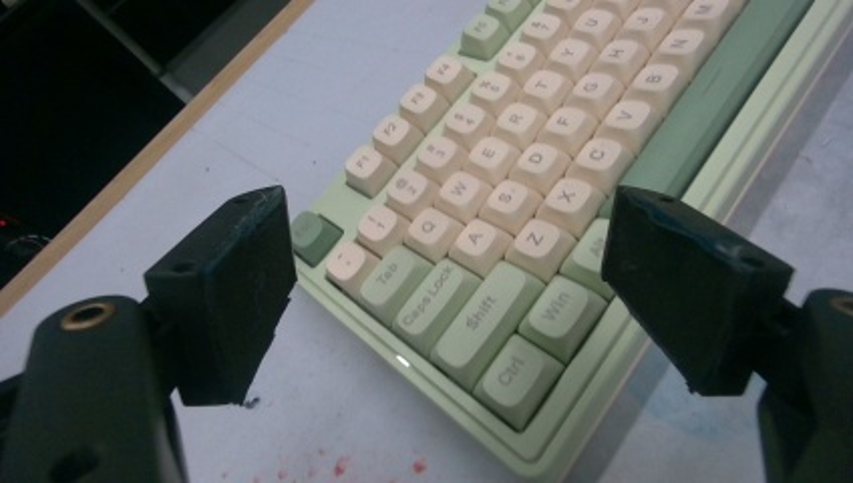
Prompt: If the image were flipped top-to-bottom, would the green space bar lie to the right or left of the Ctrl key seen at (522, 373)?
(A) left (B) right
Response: B

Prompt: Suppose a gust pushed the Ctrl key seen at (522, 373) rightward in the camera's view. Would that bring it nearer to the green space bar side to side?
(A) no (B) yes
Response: B

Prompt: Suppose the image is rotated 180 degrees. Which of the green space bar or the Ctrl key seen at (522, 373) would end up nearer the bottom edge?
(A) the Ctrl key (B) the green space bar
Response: B

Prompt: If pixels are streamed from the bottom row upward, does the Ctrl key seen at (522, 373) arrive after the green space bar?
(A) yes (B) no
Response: B

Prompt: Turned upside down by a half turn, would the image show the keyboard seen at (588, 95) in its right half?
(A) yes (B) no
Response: B

